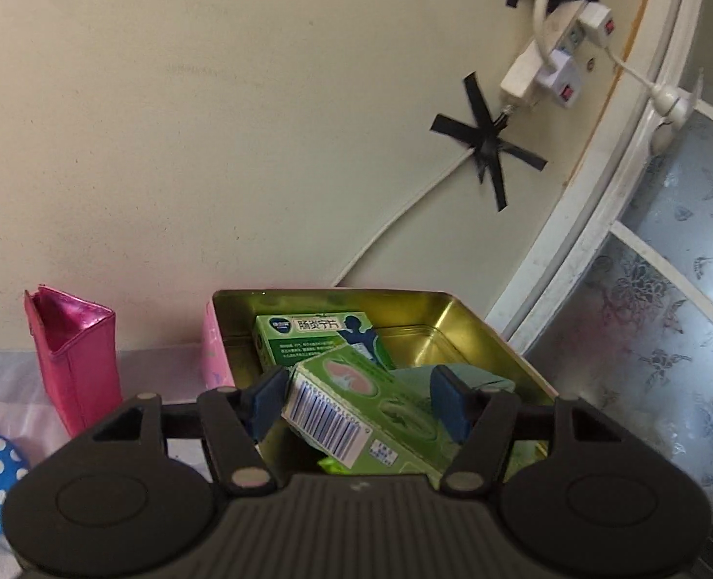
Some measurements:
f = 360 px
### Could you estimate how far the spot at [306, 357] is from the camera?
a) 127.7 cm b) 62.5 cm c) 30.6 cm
c

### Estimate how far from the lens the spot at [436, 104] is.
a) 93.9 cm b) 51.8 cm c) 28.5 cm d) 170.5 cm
c

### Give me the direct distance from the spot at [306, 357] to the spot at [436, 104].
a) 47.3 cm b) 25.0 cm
b

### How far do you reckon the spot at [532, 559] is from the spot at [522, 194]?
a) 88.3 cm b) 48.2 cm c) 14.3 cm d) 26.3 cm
b

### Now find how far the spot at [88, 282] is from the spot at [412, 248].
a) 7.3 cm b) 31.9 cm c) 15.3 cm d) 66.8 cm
b

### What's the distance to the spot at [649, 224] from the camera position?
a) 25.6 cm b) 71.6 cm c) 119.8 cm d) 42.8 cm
d

